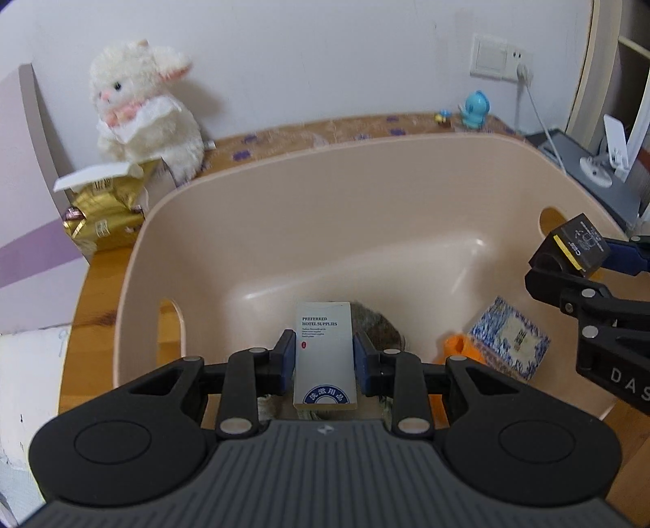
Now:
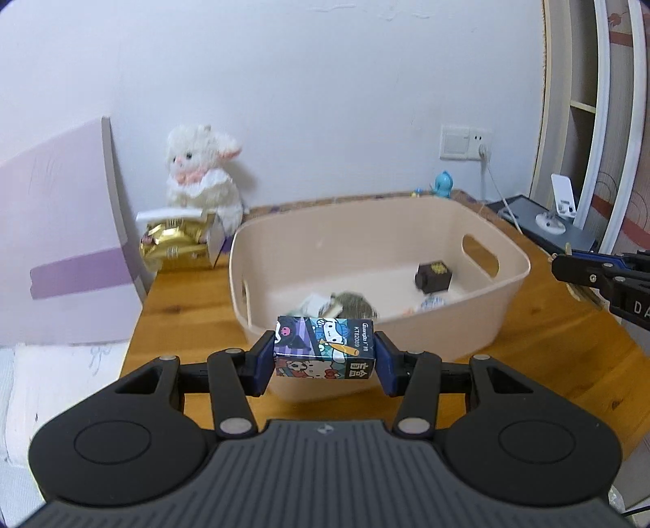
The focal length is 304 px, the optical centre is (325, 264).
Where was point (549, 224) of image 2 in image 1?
[595, 173]
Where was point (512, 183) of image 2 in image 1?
[550, 114]
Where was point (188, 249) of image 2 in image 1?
[121, 222]
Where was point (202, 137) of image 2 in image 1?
[134, 58]
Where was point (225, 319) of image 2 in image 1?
[167, 337]
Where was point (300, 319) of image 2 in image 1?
moved
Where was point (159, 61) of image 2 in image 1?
out of view
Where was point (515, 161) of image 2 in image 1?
[555, 90]
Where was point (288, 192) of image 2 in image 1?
[267, 114]
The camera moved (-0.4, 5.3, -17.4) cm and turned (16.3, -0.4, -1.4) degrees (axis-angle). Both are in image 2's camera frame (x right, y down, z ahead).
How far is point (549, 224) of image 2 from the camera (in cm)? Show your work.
Same point in image 1: (595, 173)
Lens distortion: too large to triangulate
Depth ≈ 64.8 cm
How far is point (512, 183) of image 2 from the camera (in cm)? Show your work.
Same point in image 1: (550, 114)
Lens distortion: too large to triangulate
Depth ≈ 79.7 cm
